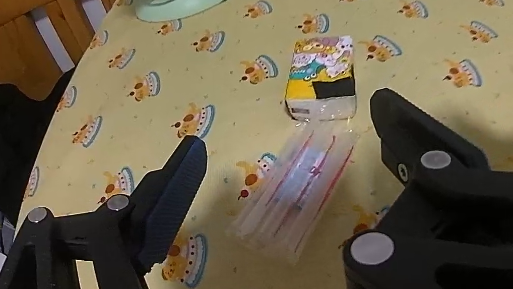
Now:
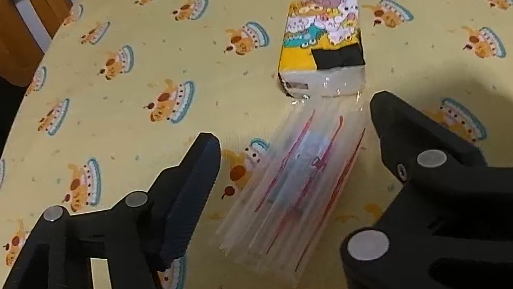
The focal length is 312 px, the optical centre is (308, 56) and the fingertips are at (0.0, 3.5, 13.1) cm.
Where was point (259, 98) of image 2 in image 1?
[269, 121]
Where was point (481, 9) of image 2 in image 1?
[464, 43]
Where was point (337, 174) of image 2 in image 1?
[329, 180]
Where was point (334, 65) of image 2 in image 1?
[330, 95]
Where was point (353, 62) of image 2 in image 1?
[345, 92]
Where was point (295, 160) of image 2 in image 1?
[297, 169]
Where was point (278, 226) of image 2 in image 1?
[282, 218]
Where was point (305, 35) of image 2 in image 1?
[307, 69]
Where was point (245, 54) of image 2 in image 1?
[257, 83]
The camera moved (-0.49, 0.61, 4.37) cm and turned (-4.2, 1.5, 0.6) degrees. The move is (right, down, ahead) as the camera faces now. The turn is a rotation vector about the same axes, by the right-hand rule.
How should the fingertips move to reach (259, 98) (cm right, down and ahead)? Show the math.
In image 1: (269, 121)
Lens distortion: small
Corrected for the turn = (269, 121) rotated by (4.2, -1.5, -0.6) degrees = (262, 98)
Disparity in x = 262 - 259 = 3 px, too small to triangulate
Depth ≈ 19.4 cm
Right of the camera = (x - centre x) · depth / focal length = (259 - 308) · 19.4 / 312 = -3.0 cm
Down from the camera = (y - centre y) · depth / focal length = (98 - 56) · 19.4 / 312 = 2.6 cm
From the fingertips = (right, down, depth) - fingertips = (-3.0, 2.6, 19.4) - (0.0, 3.5, 13.1) = (-3.0, -0.9, 6.3) cm
Between the fingers? no
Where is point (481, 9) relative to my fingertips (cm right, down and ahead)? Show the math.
In image 1: (464, 43)
Lens distortion: too large to triangulate
Depth ≈ 24.4 cm
Right of the camera ≈ 15.4 cm
Down from the camera ≈ -4.2 cm
From the fingertips = (right, down, depth) - fingertips = (15.4, -4.2, 24.4) - (0.0, 3.5, 13.1) = (15.4, -7.7, 11.3) cm
Between the fingers? no
